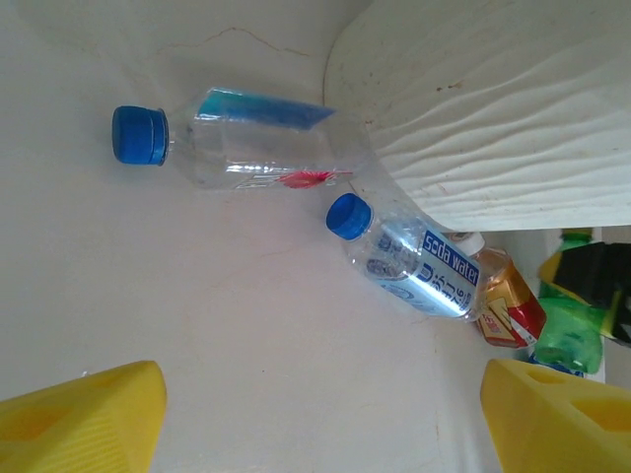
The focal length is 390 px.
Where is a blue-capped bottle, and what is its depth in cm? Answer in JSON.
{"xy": [231, 140], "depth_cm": 21.3}
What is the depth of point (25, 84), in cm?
20.2
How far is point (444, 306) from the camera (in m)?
0.318
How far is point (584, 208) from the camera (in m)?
0.222
